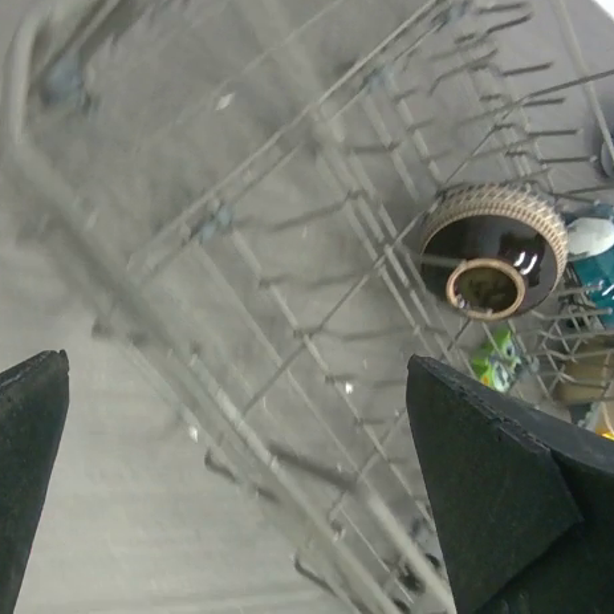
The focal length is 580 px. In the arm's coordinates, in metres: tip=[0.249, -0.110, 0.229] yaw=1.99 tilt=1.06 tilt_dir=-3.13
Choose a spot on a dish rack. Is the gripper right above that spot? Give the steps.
Dish rack: at (223, 142)
Going straight down, the gripper lands at: (21, 349)
Offset right in the image: about 0.130 m
Offset up in the image: about 0.141 m
Image right, in the arm's axes = (cos(yaw), sin(yaw)) = (cos(1.99), sin(1.99)) = (-0.407, 0.913)
Image up, in the arm's axes = (-sin(yaw), cos(yaw)) = (-0.913, -0.407)
Move = offset right * image right + offset up * image up = 0.130 * (-0.407, 0.913) + 0.141 * (-0.913, -0.407) = (-0.182, 0.061) m
Goal = tip + move = (0.249, -0.110) + (-0.182, 0.061) = (0.067, -0.049) m
Length of the move = sqrt((-0.182)^2 + 0.061^2) = 0.192 m
Lined up (within 0.02 m)? 0.192 >= 0.02, so no
